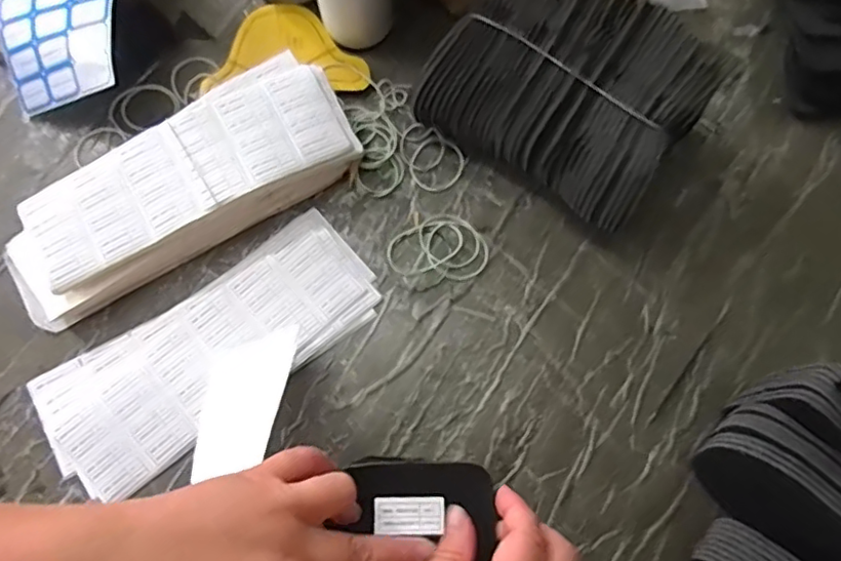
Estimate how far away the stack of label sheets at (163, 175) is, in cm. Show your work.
Opposite edges: (13, 279), (340, 103)
Actual span ~ 30.1 cm
Span in pixels = sqrt((340 - 13)**2 + (279 - 103)**2) = 371 px
Focal length ~ 600 px
Distance from the camera = focal length * actual span / span in pixels = 600 * 30.1 / 371 = 48.7 cm
